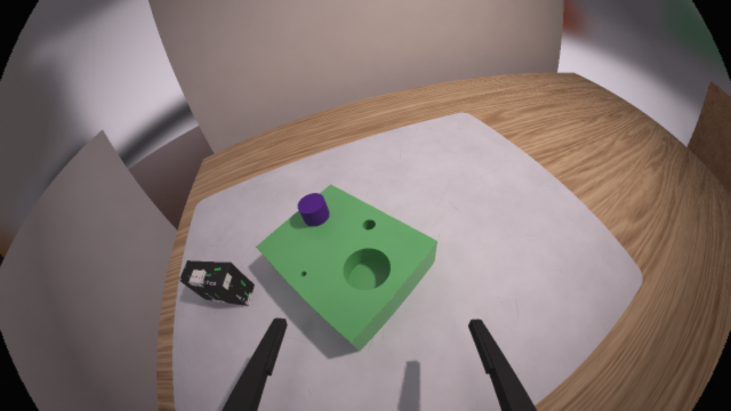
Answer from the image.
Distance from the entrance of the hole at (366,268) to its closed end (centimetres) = 2 cm
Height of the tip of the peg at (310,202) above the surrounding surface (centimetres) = 2 cm
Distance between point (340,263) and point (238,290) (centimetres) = 11 cm
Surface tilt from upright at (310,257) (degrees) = 90 deg
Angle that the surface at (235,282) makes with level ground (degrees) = 90 deg
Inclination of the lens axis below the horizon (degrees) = 45 deg
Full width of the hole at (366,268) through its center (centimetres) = 4 cm
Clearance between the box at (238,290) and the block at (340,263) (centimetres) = 3 cm
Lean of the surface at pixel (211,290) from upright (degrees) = 0 deg
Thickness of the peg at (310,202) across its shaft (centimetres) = 3 cm
